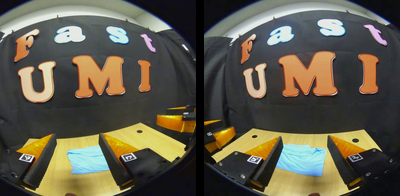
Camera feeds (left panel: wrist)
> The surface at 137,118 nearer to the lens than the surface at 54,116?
Nope
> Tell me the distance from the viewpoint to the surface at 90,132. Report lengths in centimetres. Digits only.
68.2
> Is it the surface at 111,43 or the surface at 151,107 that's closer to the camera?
surface at 111,43
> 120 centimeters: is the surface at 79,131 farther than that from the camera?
Nope
